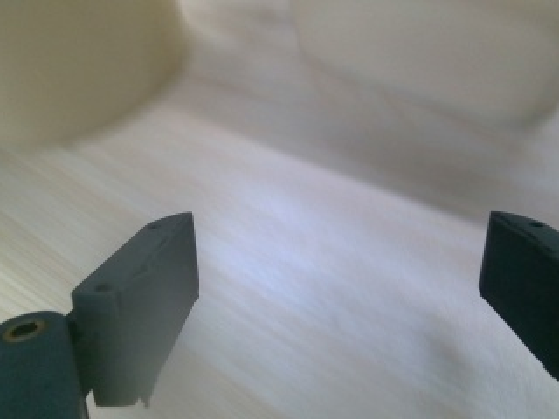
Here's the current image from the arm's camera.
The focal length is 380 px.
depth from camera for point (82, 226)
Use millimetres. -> 186 mm
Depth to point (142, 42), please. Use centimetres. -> 20.8 cm
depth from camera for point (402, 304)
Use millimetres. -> 148 mm
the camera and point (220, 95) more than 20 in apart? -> No
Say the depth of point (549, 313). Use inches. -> 2.9 in
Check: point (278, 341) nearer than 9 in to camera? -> Yes
